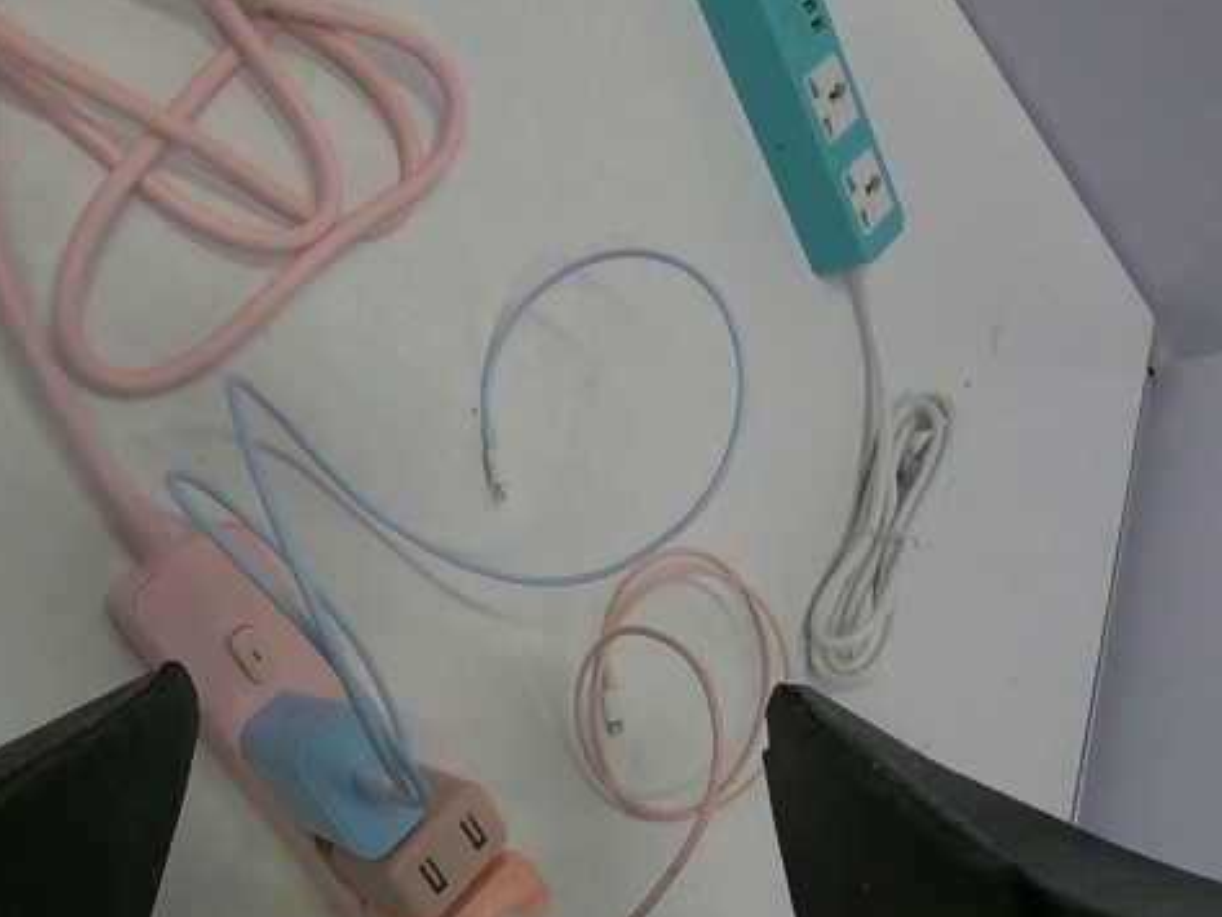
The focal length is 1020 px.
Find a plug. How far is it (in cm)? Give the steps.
Position in the image: (306, 747)
Opposite edges: (275, 702), (389, 854)
Size in pixels = √((389 - 275)² + (854 - 702)²) = 190 px
True size ≈ 5.6 cm
Distance from the camera = focal length × true size / size in pixels = 1020 × 5.6 / 190 = 30.1 cm
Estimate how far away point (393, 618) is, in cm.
37.0
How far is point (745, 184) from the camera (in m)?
0.494
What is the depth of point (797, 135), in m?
0.485
